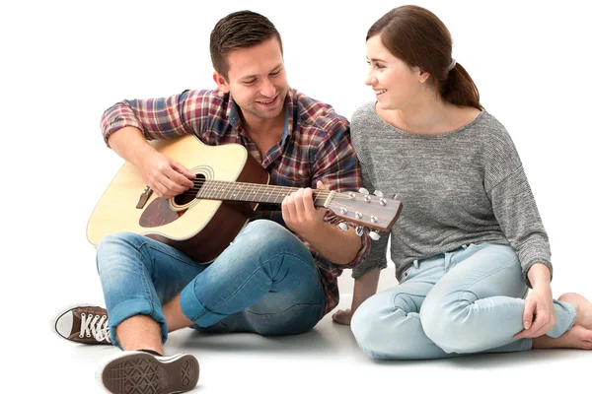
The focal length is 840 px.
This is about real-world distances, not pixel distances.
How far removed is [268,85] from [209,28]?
1221 mm

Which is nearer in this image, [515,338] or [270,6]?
[515,338]

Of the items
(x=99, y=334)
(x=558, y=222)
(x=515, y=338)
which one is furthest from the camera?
(x=558, y=222)

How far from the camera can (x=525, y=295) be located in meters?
2.37

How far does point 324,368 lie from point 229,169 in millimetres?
665

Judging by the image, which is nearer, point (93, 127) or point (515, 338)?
point (515, 338)

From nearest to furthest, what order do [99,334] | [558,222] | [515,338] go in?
[515,338] < [99,334] < [558,222]

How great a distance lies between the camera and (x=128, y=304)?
208 cm

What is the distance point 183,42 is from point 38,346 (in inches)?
58.8

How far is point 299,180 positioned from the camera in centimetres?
255

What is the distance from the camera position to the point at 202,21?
141 inches

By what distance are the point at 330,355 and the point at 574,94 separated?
1.74 metres

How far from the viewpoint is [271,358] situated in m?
2.32

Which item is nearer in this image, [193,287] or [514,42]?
[193,287]

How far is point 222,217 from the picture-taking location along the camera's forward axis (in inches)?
95.5

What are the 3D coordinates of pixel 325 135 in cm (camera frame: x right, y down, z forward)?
(9, -18, 251)

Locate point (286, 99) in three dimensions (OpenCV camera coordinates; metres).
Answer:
(-0.03, -0.30, 2.57)

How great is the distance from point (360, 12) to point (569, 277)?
4.51ft

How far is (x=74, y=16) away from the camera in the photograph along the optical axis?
11.9 feet

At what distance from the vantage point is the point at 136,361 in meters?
1.86

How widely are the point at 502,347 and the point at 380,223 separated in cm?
54

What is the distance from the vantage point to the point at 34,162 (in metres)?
3.61

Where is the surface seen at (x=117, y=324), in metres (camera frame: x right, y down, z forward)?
(-0.44, 0.32, 2.07)
